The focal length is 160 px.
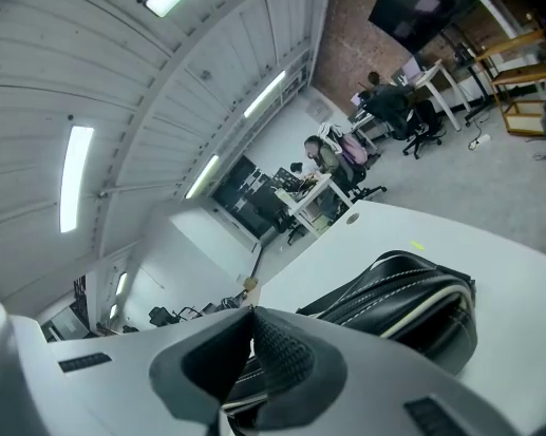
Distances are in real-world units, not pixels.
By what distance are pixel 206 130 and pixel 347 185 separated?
2.483 metres

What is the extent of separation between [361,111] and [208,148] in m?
3.163

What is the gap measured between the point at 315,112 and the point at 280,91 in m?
1.032

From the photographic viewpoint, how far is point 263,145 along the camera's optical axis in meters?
3.896

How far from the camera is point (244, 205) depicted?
4.315 m

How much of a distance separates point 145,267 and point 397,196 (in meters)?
4.712

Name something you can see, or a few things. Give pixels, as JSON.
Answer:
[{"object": "black leather bag", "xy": [398, 296]}]

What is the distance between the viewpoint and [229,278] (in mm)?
2775

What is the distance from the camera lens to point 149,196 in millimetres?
2388

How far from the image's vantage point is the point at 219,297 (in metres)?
2.861

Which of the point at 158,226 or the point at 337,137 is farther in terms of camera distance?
the point at 158,226

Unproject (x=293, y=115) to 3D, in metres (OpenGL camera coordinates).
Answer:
(0.536, 2.567, -3.671)

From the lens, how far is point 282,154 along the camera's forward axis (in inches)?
153.88

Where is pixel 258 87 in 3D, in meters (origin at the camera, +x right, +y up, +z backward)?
(-0.224, 2.467, -2.555)

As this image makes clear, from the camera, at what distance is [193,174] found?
307.4 cm

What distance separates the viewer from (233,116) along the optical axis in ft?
9.000

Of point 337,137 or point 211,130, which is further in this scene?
point 211,130
